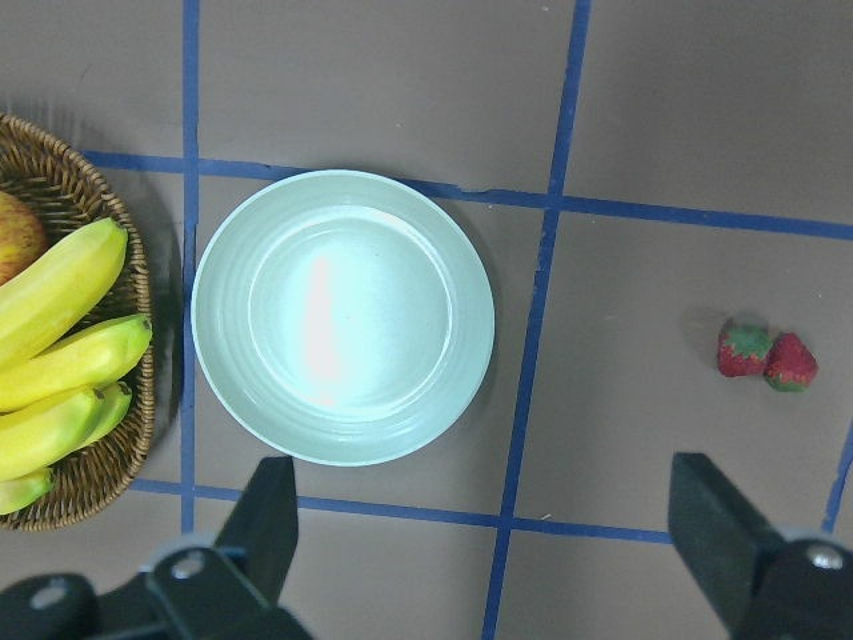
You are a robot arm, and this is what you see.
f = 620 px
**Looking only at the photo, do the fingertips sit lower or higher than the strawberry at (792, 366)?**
lower

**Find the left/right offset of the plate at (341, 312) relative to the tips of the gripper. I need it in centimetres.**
8.2 centimetres left

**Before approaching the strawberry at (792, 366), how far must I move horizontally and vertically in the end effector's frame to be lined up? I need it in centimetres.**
21.6 centimetres right, then 4.4 centimetres down

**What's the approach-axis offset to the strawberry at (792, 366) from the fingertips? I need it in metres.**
0.250 metres

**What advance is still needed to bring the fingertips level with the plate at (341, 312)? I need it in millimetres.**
265 millimetres

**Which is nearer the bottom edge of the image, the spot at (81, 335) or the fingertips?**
the fingertips

